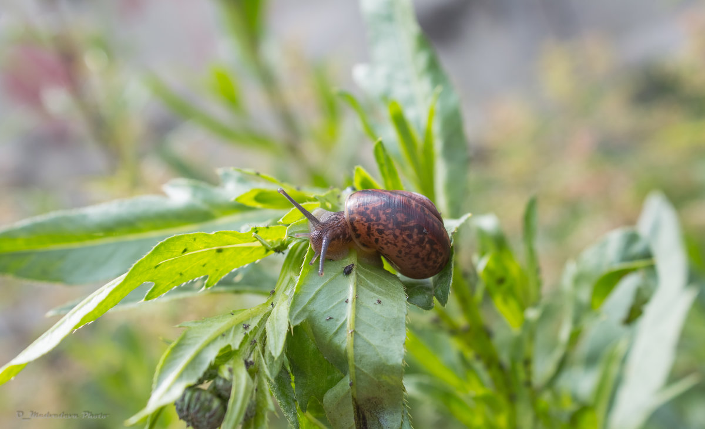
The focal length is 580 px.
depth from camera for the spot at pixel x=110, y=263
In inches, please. 6 inches
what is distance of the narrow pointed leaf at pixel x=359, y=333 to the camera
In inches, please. 4 inches
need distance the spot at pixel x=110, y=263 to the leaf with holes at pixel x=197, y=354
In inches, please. 3 inches
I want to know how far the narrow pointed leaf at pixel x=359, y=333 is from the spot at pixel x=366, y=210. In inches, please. 2 inches
